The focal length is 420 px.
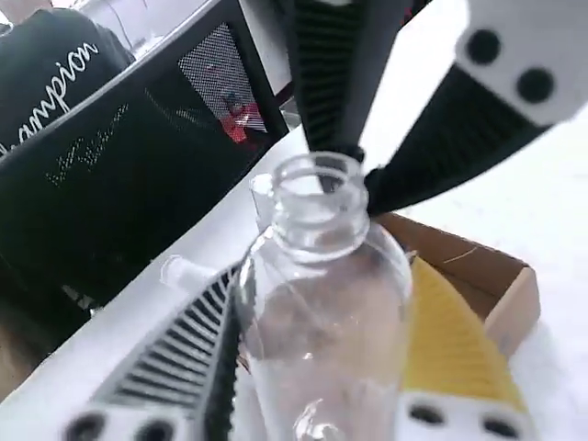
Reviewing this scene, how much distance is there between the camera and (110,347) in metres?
0.43

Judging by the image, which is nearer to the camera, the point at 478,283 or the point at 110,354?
the point at 478,283

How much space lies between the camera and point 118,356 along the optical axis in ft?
1.36

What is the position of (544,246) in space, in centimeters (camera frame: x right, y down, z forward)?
(19.1, 2.2, 31.1)

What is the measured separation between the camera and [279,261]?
97mm

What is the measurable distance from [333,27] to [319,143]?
0.03 meters

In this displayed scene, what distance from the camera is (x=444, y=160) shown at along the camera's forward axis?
0.10 m

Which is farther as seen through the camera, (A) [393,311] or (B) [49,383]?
(B) [49,383]

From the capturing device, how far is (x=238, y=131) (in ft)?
2.16

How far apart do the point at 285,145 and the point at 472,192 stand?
276mm

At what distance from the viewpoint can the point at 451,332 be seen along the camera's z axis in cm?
9.2

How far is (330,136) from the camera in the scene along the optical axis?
0.12 meters

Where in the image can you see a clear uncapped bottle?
[322, 303]

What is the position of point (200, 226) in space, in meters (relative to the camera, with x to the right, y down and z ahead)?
(-0.110, 0.011, 0.525)

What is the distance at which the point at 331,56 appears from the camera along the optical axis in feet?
0.34

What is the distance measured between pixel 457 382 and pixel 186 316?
6.0cm

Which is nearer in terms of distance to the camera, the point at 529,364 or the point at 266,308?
the point at 266,308

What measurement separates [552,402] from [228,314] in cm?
24.1
